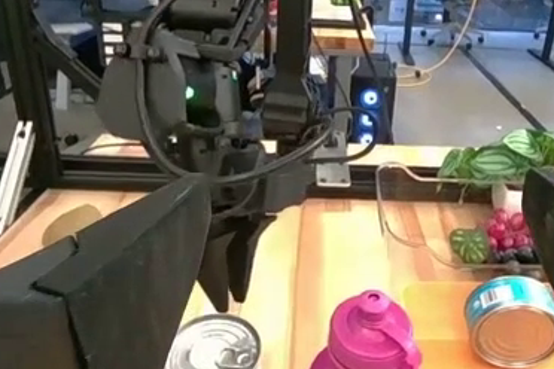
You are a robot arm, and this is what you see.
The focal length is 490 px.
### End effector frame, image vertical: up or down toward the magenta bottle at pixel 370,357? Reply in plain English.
Aiming the end effector at the magenta bottle at pixel 370,357 requires, in the camera image, a move down.

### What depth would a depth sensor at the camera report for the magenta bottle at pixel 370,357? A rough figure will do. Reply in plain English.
From the viewpoint of this photo, the magenta bottle at pixel 370,357 is 10 inches away.

